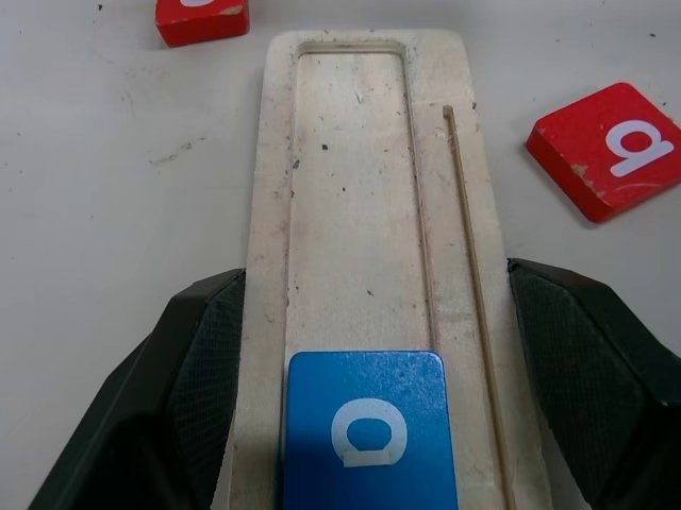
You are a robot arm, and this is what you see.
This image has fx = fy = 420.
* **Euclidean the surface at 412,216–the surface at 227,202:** 2in
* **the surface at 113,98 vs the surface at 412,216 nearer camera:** The surface at 412,216
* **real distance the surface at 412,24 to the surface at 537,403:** 5in
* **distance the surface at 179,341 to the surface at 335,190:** 2in
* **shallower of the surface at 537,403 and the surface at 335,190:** The surface at 537,403
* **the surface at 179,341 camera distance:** 3in
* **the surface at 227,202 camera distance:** 4in
